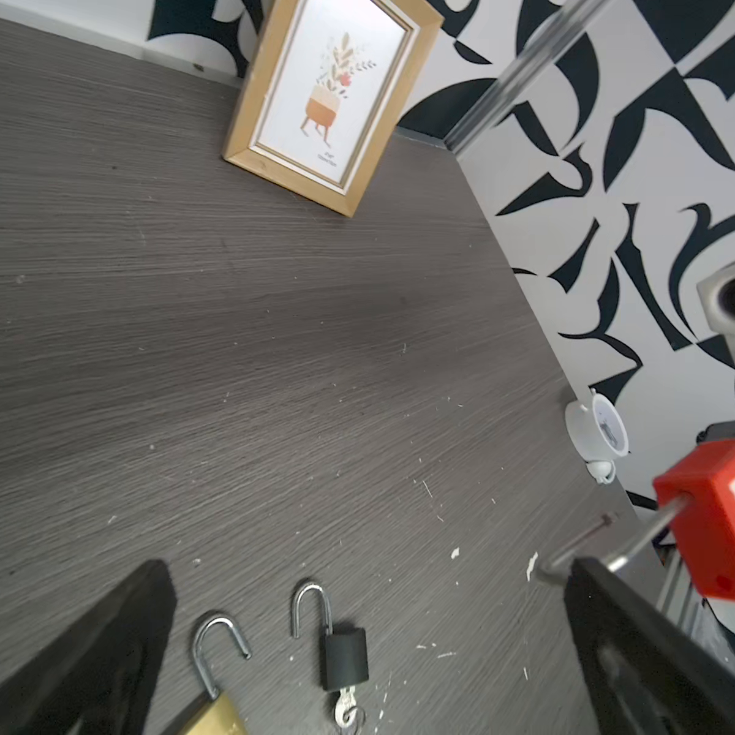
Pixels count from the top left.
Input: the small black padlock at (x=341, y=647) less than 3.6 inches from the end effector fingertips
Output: No.
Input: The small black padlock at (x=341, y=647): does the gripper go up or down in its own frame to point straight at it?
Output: Down.
